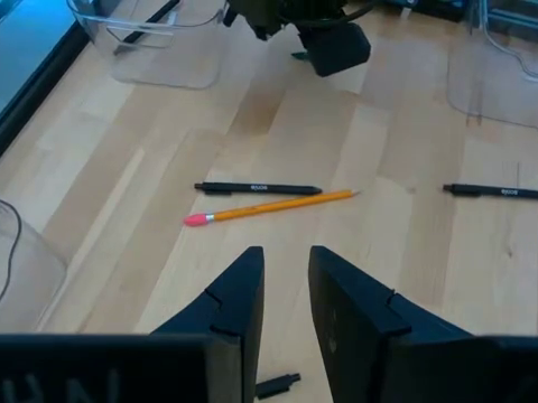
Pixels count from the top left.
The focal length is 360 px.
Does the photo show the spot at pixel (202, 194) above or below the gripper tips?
Above.
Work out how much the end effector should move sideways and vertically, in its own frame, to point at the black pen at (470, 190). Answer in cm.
24 centimeters to the right, then 7 centimeters down.
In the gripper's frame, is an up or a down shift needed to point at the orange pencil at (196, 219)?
Down.
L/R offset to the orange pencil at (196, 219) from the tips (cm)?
7 centimeters to the left.
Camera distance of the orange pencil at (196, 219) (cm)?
40 centimeters.
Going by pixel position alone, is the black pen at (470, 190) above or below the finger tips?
Above.
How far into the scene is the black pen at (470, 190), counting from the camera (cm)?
42 centimeters.
